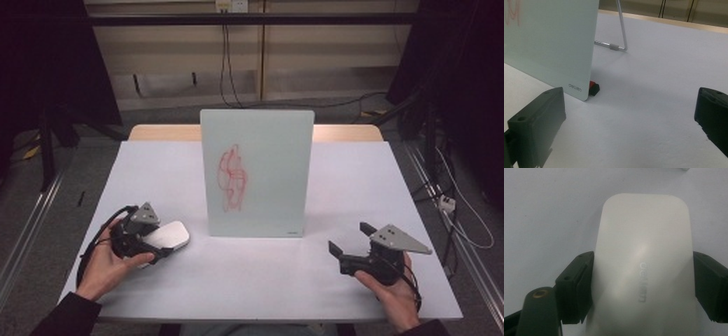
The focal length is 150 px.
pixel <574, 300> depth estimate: 69mm.
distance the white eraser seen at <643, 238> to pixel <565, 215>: 88mm.
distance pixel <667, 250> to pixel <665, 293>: 24mm.
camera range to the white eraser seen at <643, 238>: 89mm.
